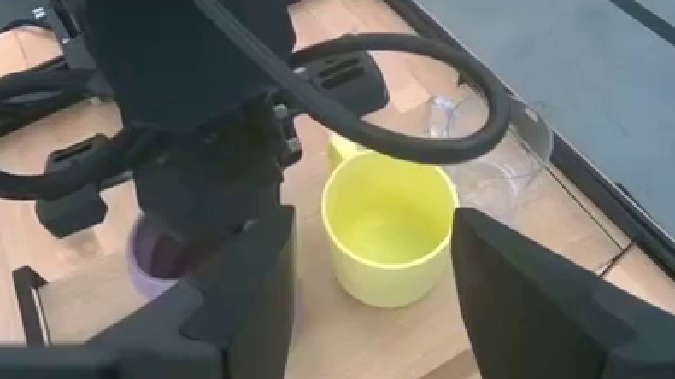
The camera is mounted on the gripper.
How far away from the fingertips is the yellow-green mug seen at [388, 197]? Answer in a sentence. Measured at the fingertips, my distance to the yellow-green mug seen at [388, 197] is 31.3cm.
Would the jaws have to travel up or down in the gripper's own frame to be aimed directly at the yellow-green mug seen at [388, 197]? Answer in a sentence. For pointing at the yellow-green mug seen at [388, 197], the required vertical shift in the gripper's own frame is down.
